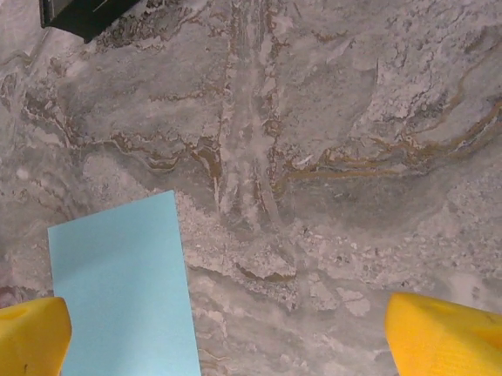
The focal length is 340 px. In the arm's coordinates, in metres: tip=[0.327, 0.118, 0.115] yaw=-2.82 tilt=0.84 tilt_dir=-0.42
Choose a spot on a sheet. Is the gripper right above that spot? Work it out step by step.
Sheet: pixel (123, 296)
Where the gripper would land: (352, 265)
Gap right in the image ≈ -0.188 m
Gap up in the image ≈ -0.041 m
Image right, in the arm's axes = (cos(yaw), sin(yaw)) = (cos(-2.82), sin(-2.82)) = (-0.949, -0.316)
Image up, in the arm's axes = (-sin(yaw), cos(yaw)) = (0.316, -0.949)
Move = gap right × image right + gap up × image up = -0.188 × (-0.949, -0.316) + (-0.041) × (0.316, -0.949) = (0.165, 0.098) m
Goal = tip + move = (0.327, 0.118) + (0.165, 0.098) = (0.492, 0.216) m
Length of the move = √(0.165² + 0.098²) = 0.192 m
Lined up (within 0.02 m)? 0.192 ≥ 0.02, so no
